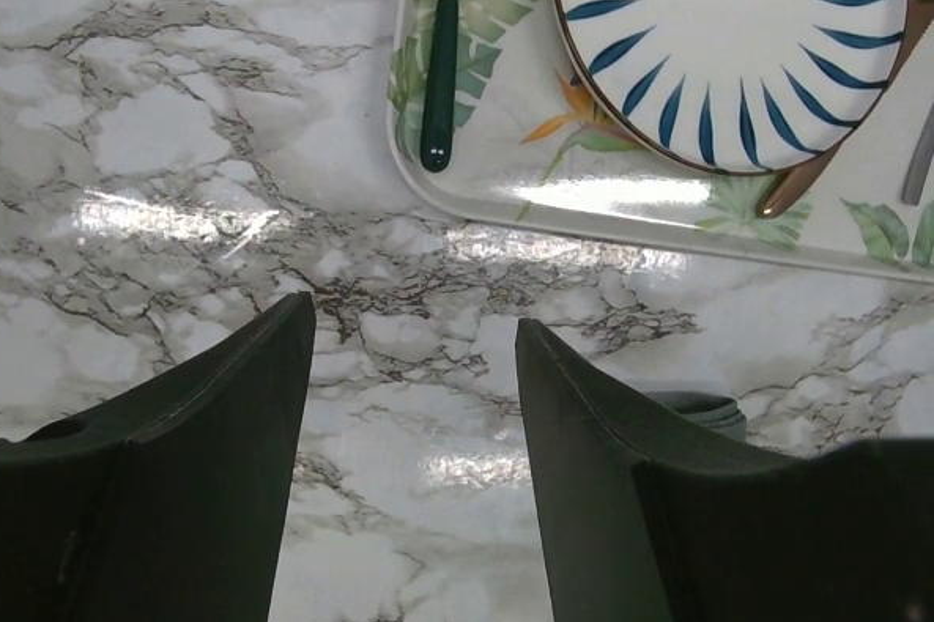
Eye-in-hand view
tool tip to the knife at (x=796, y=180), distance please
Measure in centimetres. approx 27.8 cm
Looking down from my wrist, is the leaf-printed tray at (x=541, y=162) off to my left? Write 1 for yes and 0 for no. 0
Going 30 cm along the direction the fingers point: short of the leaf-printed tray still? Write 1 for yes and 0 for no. 0
